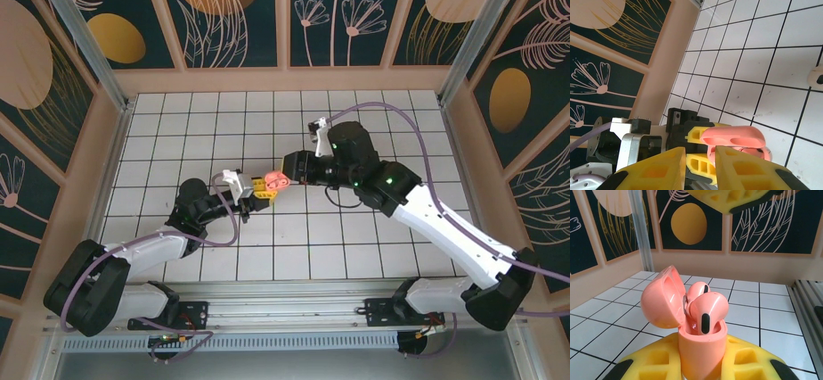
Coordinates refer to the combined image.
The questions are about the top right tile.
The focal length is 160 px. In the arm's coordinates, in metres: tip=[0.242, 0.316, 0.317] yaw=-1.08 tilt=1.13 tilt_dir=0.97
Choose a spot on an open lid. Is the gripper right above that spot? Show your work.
Open lid: pixel (733, 138)
Where the gripper would land: (814, 167)
Gap right in the image ≈ -0.008 m
Gap up in the image ≈ 0.018 m
Image right, in the arm's axes = (cos(yaw), sin(yaw)) = (cos(-1.08), sin(-1.08)) = (0.471, -0.882)
Image up, in the arm's axes = (-sin(yaw), cos(yaw)) = (0.882, 0.471)
Move = gap right · image right + gap up · image up = -0.008 · (0.471, -0.882) + 0.018 · (0.882, 0.471) = (0.012, 0.016) m
Goal = tip + move = (0.242, 0.316) + (0.012, 0.016) = (0.254, 0.332) m
Length of the move = √(0.012² + 0.016²) = 0.02000 m
Lined up (within 0.02 m)? 0.02000 ≥ 0.02, so no
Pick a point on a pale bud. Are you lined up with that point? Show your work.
Pale bud: pixel (816, 76)
Where the gripper would land: (814, 167)
Gap right in the image ≈ 0.056 m
Gap up in the image ≈ 0.158 m
Image right, in the arm's axes = (cos(yaw), sin(yaw)) = (cos(-1.08), sin(-1.08)) = (0.471, -0.882)
Image up, in the arm's axes = (-sin(yaw), cos(yaw)) = (0.882, 0.471)
Move = gap right · image right + gap up · image up = 0.056 · (0.471, -0.882) + 0.158 · (0.882, 0.471) = (0.166, 0.025) m
Goal = tip + move = (0.242, 0.316) + (0.166, 0.025) = (0.408, 0.341) m
Length of the move = √(0.166² + 0.025²) = 0.168 m
Lined up (within 0.02 m)? 0.168 ≥ 0.02, so no
